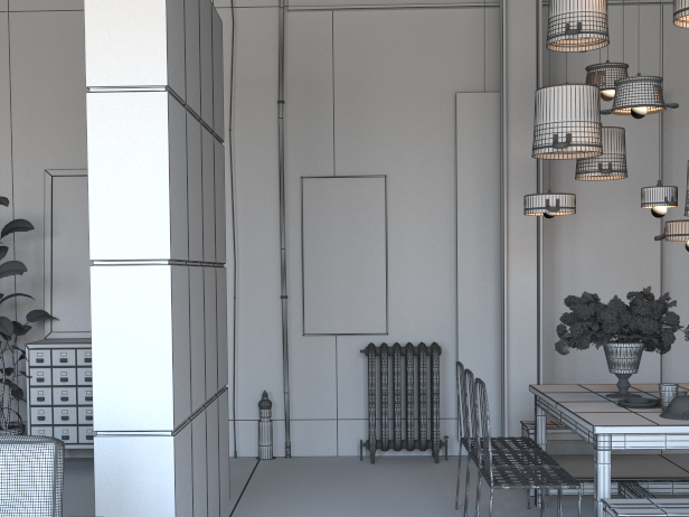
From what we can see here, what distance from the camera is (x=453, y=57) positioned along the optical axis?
8.34 m

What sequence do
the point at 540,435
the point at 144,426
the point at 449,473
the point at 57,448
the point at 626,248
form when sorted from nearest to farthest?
the point at 57,448, the point at 144,426, the point at 540,435, the point at 449,473, the point at 626,248

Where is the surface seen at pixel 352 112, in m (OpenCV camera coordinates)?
(0.07, -1.21, 8.35)

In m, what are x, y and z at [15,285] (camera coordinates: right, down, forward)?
(-2.79, 0.23, 8.36)

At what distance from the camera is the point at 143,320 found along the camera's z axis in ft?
15.5

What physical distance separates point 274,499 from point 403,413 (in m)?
1.90

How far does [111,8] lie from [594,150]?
2808 millimetres

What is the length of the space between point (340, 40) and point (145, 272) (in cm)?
419

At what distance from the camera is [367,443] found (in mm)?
8067

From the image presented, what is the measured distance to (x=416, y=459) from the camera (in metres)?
8.13

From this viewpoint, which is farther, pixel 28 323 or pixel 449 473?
pixel 28 323

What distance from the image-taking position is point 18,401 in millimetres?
8342

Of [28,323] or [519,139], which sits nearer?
[519,139]

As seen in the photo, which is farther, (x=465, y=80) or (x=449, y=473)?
(x=465, y=80)

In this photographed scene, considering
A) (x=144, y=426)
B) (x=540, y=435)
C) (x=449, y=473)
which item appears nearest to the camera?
(x=144, y=426)

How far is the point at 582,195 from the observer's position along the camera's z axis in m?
8.15

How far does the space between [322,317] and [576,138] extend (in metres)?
3.20

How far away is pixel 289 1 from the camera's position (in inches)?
329

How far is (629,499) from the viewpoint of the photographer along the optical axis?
4.57 m

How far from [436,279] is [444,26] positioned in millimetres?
2092

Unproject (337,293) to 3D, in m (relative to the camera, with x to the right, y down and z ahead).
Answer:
(-0.06, 0.30, 8.31)

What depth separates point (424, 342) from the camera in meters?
8.31

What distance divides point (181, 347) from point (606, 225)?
4.40 metres
